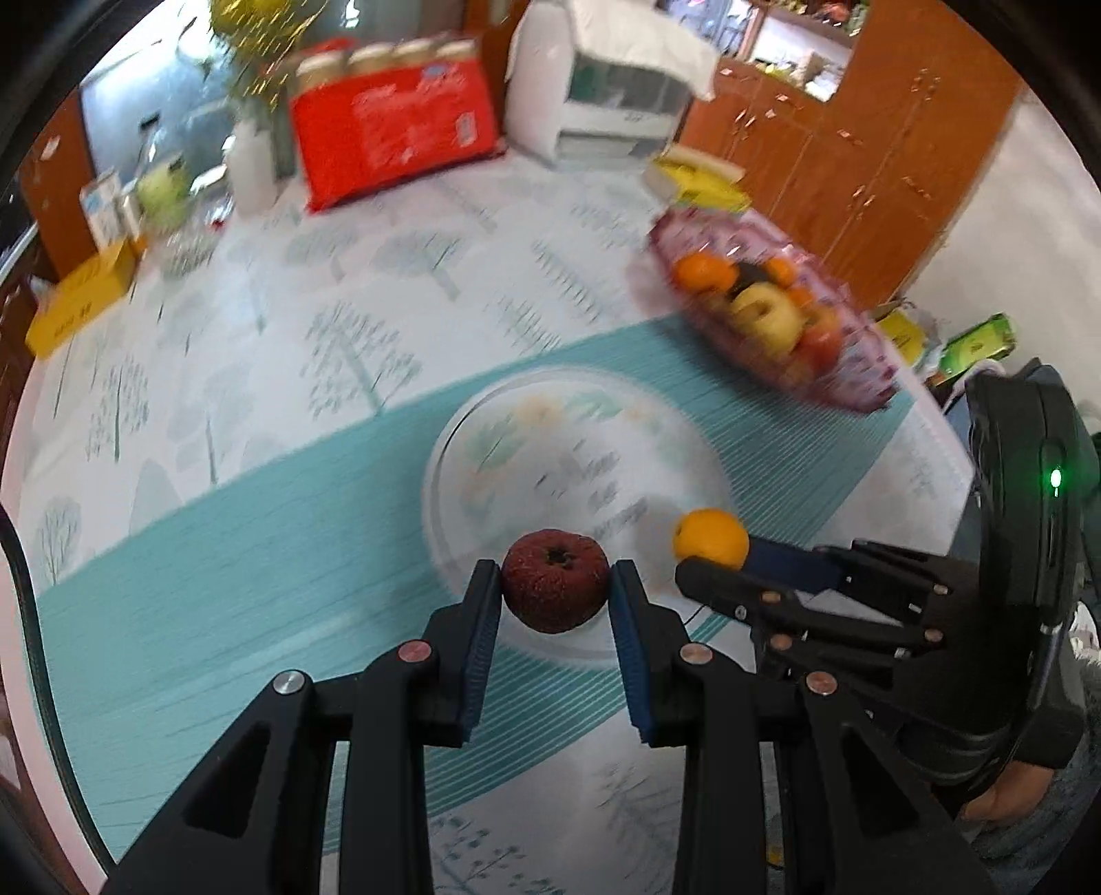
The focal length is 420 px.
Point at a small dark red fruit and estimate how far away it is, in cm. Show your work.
Position in the image: (556, 573)
Edge pixels: (556, 529), (556, 633)
Span in pixels = 633 − 529 = 104 px
True span ≈ 3.1 cm
Distance from the camera = focal length × true span ÷ span in pixels = 420 × 3.1 ÷ 104 = 12.5 cm
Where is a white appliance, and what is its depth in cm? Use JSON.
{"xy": [571, 107], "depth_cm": 41.0}
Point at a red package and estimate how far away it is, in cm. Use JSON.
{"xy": [369, 131], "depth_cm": 33.6}
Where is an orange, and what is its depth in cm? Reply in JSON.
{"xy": [713, 535], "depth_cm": 16.8}
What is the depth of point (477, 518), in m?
0.240
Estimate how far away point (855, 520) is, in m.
0.290
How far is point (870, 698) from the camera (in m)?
0.070
